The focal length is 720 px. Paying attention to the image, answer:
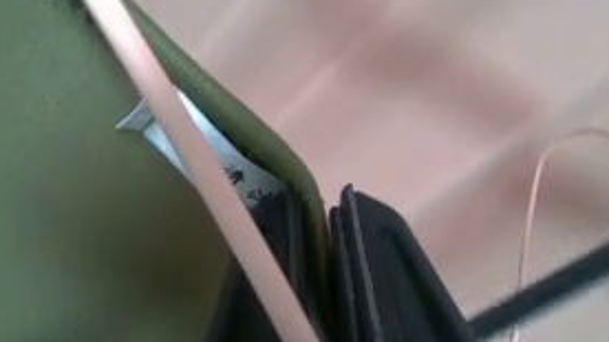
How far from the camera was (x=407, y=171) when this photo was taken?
661mm

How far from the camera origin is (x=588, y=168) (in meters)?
0.600

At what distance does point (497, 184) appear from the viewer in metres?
0.639

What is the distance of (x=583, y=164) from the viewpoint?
1.967 ft

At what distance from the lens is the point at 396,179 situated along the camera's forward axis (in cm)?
66.9
